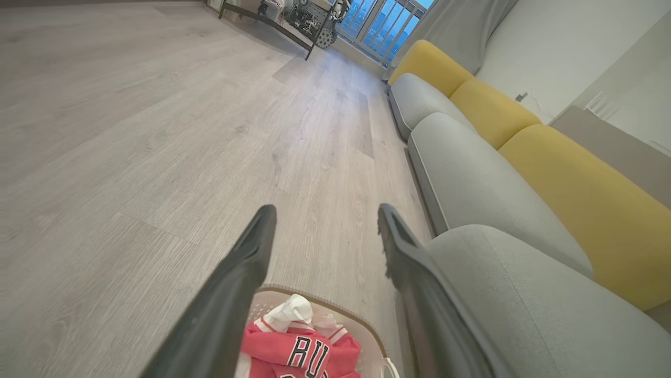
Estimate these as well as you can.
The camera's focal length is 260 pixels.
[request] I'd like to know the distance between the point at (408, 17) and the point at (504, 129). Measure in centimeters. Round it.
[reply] 242
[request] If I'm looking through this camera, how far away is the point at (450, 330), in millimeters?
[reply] 62
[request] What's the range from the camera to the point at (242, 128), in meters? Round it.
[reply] 1.00
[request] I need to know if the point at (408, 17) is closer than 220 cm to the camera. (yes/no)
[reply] no
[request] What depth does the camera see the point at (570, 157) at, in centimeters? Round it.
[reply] 133
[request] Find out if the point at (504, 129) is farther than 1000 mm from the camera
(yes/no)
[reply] yes
